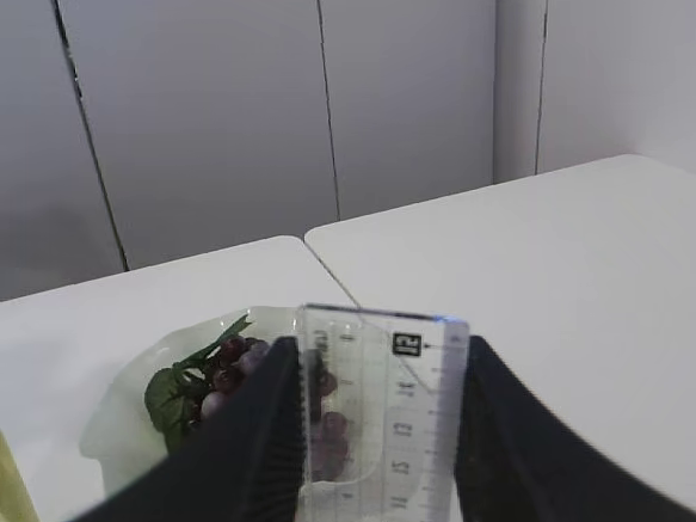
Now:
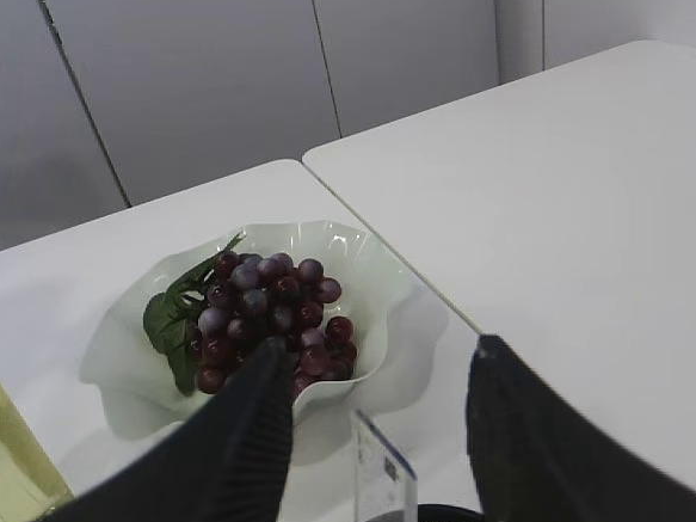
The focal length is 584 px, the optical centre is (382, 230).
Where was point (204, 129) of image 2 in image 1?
[208, 194]
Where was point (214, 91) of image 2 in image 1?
[223, 159]
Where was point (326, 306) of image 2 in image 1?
[322, 399]
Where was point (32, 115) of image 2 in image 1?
[44, 166]
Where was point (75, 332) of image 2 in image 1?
[70, 397]
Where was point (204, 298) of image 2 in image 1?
[206, 377]
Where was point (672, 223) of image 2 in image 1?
[653, 343]
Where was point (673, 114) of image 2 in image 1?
[657, 232]
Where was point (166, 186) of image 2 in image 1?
[163, 245]
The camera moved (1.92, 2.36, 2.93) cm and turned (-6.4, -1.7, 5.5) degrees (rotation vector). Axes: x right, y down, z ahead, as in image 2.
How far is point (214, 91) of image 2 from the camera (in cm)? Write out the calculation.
In image 1: (223, 159)
Lens distortion: small
Without the rotation = (223, 159) rotated by (6.4, 1.7, -5.5) degrees = (229, 108)
Parallax in y = 108 - 91 = 17 px
Pixels from centre = 108 - 230 = -122 px
Depth = (focal length * move down - pixels from centre * move ahead) / parallax = (584 * 2.36 - (-122) * 2.93) / 17 = (1378.24 - (-357.46)) / 17 = 1735.7 / 17 = 102.1 cm
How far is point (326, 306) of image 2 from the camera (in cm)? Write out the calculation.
In image 1: (322, 399)
Lens distortion: small
Without the rotation = (322, 399) rotated by (6.4, 1.7, -5.5) degrees = (354, 334)
Parallax in x = 354 - 326 = 28 px
Pixels from centre = 354 - 382 = -28 px
Depth = (focal length * move right - pixels from centre * move ahead) / parallax = (584 * 1.92 - (-28) * 2.93) / 28 = (1121.28 - (-82.04)) / 28 = 1203.32 / 28 = 43.0 cm
